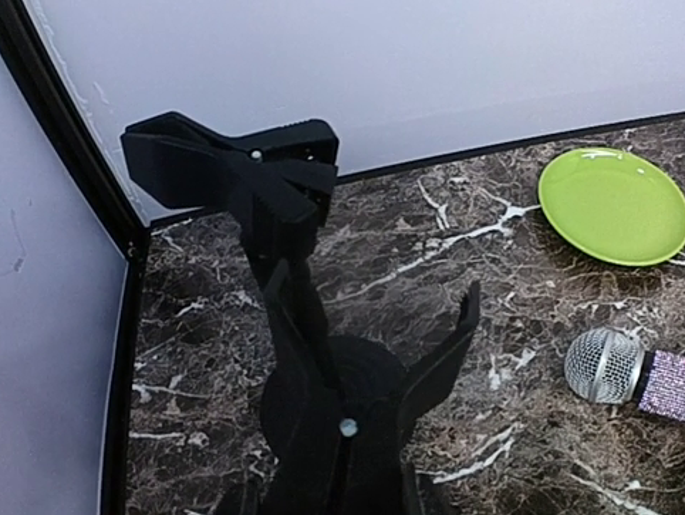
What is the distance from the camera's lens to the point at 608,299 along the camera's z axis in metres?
0.35

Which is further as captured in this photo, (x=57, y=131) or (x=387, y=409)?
(x=57, y=131)

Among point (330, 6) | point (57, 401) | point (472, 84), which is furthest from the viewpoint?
point (472, 84)

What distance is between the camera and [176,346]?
0.39 meters

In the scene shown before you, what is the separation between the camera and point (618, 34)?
0.43 m

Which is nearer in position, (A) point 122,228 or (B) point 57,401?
(B) point 57,401

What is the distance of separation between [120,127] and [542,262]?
1.344 feet

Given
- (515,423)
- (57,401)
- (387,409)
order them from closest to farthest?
(387,409), (515,423), (57,401)

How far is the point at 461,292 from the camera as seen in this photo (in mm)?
382

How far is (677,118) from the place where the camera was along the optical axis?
484 millimetres

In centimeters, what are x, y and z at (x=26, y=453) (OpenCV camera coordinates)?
(-22.0, 14.0, 27.3)

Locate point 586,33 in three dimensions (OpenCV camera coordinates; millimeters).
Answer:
(255, -228, 426)

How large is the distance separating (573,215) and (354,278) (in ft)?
0.67

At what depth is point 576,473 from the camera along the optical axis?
275mm

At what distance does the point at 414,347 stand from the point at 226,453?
0.515ft

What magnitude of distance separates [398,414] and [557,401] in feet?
0.84

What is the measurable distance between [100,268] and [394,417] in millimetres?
443

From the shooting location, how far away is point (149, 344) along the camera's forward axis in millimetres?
393

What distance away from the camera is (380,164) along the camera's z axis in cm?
51.6

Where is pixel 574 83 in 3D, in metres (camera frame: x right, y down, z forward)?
(0.256, -0.187, 0.470)

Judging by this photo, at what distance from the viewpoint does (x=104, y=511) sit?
0.32 metres

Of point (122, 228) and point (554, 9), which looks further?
point (122, 228)

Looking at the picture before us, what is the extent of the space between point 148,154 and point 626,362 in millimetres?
288
